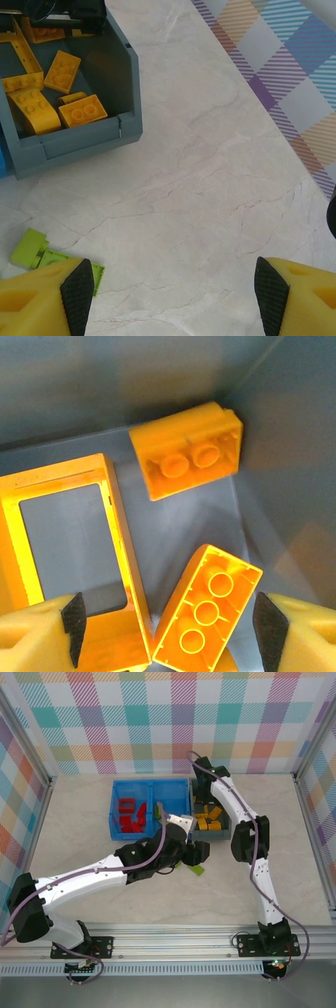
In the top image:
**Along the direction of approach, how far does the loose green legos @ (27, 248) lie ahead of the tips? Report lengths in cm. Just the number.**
12.8

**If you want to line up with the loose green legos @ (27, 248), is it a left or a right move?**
left

